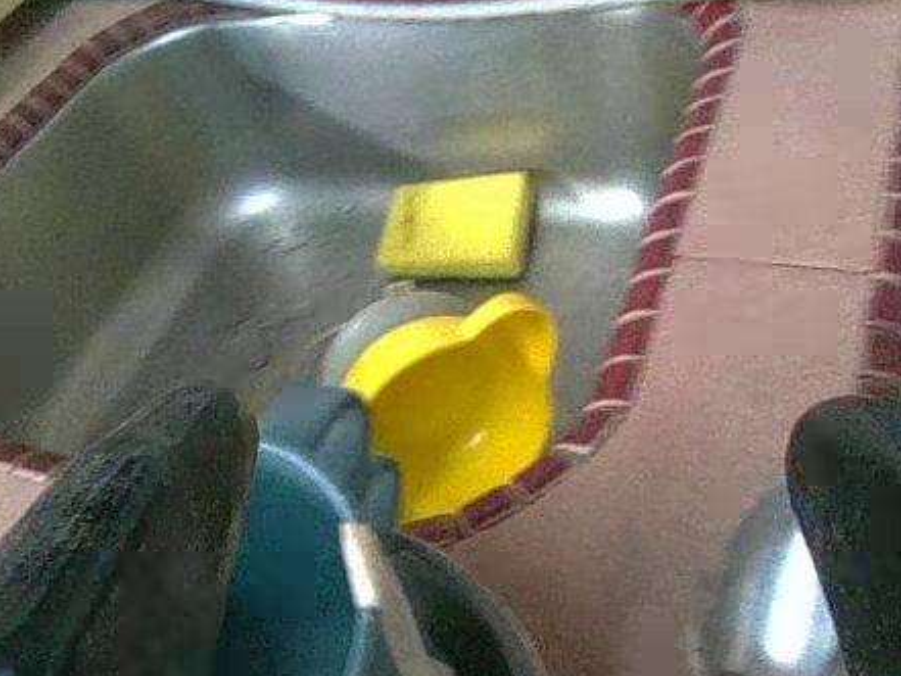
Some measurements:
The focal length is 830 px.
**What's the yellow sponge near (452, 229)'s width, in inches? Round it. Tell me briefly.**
The width across the yellow sponge near (452, 229) works out to 4 in.

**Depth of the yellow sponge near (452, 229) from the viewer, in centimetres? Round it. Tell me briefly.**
The depth of the yellow sponge near (452, 229) is 52 cm.

